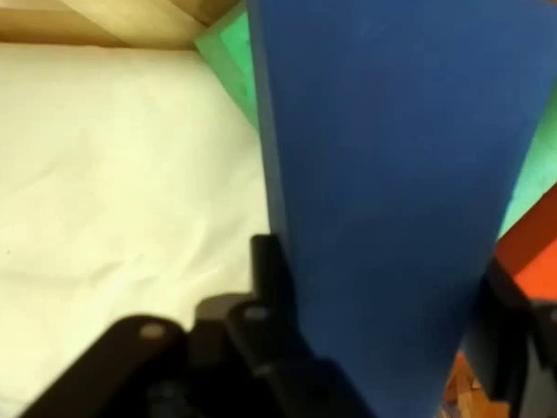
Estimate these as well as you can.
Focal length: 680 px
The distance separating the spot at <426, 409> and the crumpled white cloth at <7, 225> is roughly 20.4 cm.
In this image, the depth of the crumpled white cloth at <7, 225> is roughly 28.7 cm.
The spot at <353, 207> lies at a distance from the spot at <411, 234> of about 1.4 cm.
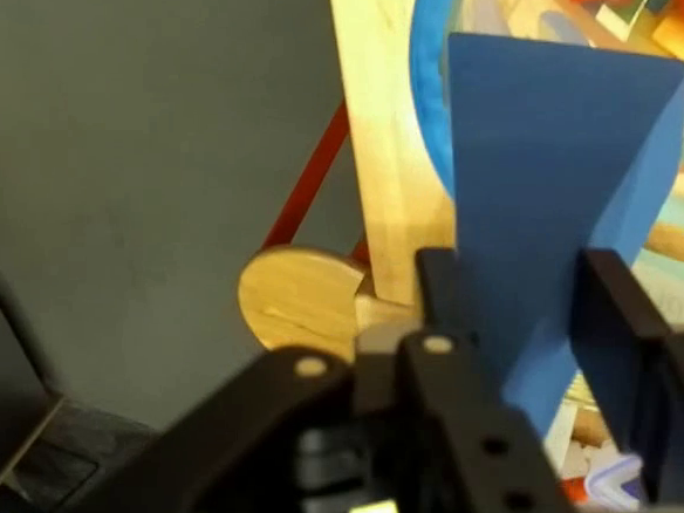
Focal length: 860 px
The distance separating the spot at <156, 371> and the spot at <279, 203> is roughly 131.4 cm.
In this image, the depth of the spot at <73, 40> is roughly 228.2 cm.
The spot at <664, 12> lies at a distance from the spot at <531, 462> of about 38.2 cm.
